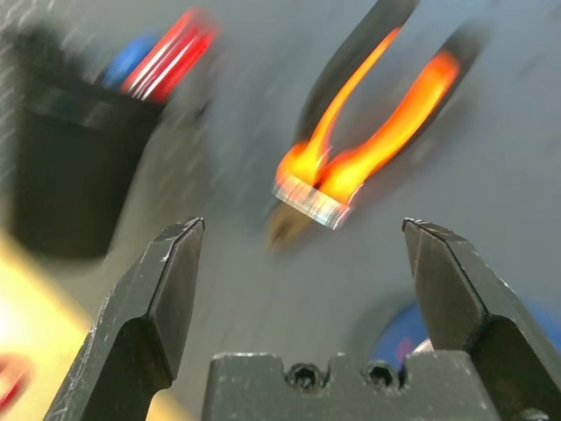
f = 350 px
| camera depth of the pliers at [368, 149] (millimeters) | 175 |
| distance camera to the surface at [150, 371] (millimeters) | 87 |
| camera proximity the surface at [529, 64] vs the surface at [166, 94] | surface at [529, 64] |
